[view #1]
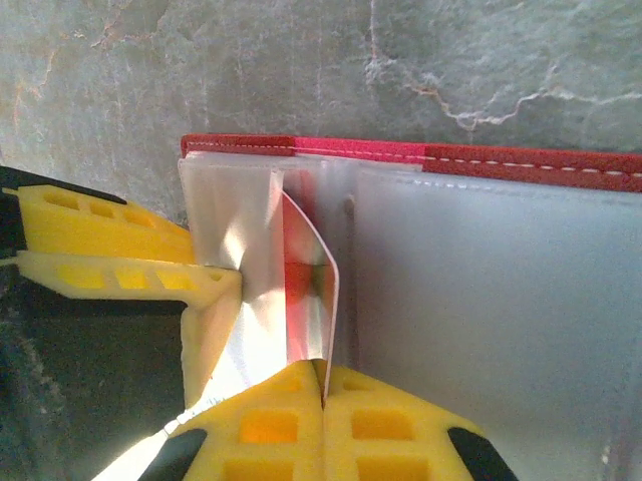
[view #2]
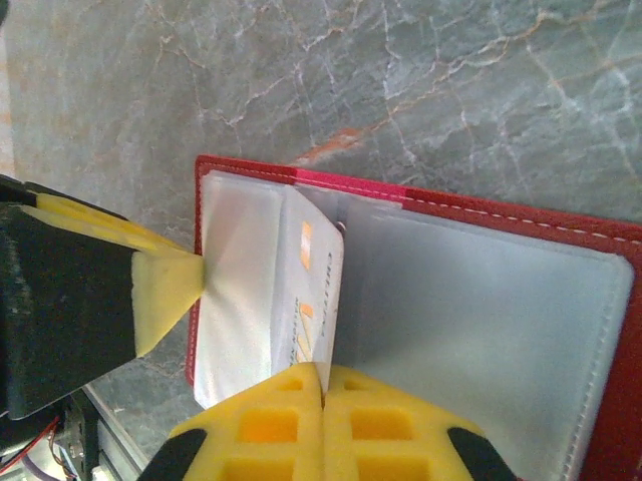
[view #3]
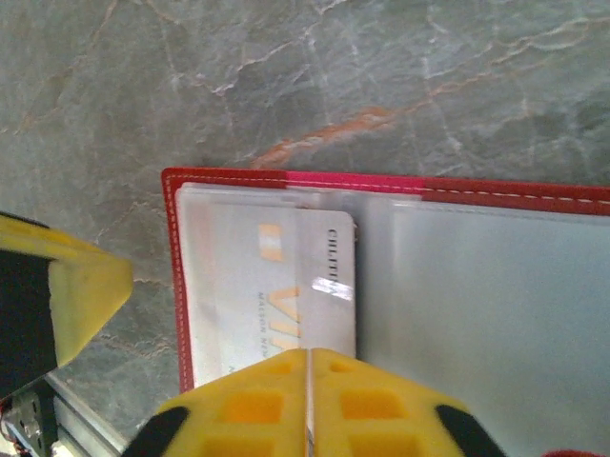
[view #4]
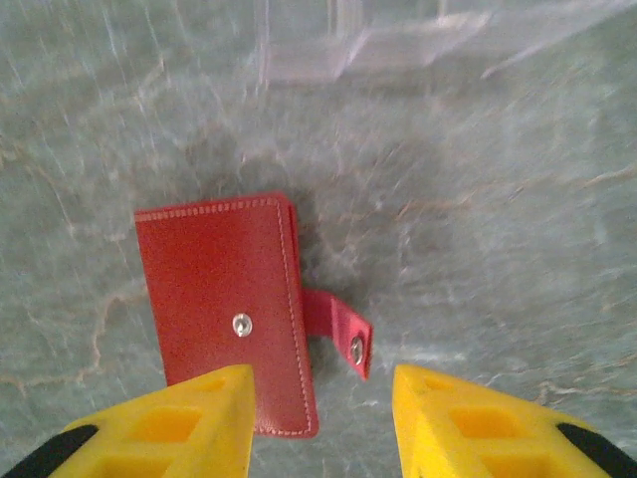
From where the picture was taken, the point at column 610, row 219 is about 6.0 inches away.
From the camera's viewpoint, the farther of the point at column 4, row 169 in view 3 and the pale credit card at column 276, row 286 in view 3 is the point at column 4, row 169 in view 3.
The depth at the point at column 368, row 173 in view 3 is 4.0 inches.
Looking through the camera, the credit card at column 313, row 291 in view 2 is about 3.8 inches away.
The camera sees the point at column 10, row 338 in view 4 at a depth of 8.8 inches.
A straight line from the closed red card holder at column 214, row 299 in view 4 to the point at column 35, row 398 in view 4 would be 6.0 inches long.
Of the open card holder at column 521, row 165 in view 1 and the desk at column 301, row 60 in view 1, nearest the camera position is the open card holder.
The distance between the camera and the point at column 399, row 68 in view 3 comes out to 3.6 inches.
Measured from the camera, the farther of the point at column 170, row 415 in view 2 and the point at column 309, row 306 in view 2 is the point at column 170, row 415 in view 2.
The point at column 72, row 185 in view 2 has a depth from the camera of 12.5 inches.
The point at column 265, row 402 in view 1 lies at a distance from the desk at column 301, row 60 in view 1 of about 3.3 inches.
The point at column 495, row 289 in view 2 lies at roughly 3.4 inches from the camera.
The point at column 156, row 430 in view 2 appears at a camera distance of 9.1 inches.
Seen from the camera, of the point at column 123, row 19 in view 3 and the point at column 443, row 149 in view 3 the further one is the point at column 123, row 19 in view 3.
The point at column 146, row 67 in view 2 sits 8.0 inches from the camera.
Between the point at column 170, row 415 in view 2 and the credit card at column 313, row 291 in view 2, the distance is 6.7 inches.
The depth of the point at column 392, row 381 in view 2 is 4.3 inches.
